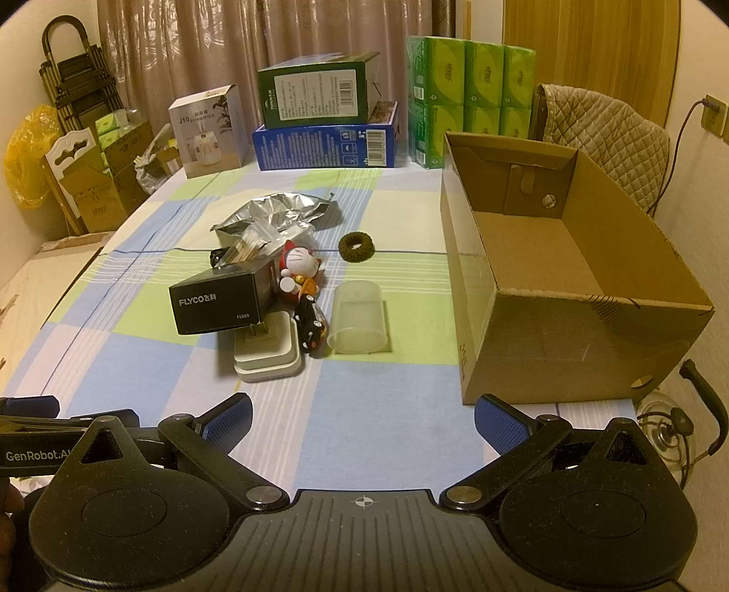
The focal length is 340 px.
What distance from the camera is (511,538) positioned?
4.4cm

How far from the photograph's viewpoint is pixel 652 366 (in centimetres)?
21.9

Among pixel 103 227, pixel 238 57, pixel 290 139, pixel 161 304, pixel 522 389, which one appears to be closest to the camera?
pixel 522 389

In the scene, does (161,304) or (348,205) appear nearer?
(161,304)

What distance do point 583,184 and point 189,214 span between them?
649 millimetres

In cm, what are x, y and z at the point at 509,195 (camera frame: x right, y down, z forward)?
(22.0, -18.1, 45.8)

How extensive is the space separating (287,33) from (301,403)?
162.5 cm

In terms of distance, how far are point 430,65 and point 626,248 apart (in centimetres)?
43.0

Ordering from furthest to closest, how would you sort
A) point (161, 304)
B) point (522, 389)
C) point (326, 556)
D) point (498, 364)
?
point (161, 304)
point (522, 389)
point (498, 364)
point (326, 556)

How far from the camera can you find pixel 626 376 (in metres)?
0.230

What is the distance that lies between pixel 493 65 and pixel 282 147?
1.435 feet

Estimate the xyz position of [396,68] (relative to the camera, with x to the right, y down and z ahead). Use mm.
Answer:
(148, -1093, 1215)

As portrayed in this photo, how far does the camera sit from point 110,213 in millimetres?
1039

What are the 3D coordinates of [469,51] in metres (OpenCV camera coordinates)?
(0.188, -0.465, 0.446)

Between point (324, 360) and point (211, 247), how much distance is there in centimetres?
27.9

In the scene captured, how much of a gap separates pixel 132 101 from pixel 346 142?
1762 mm

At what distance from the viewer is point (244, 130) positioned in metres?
0.678

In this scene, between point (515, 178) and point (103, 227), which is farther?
point (103, 227)

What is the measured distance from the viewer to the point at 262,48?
1.153 m

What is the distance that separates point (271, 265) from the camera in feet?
1.095

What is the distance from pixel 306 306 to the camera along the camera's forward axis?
0.336 metres

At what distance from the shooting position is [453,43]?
1.424 ft

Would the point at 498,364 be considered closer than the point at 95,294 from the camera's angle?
Yes
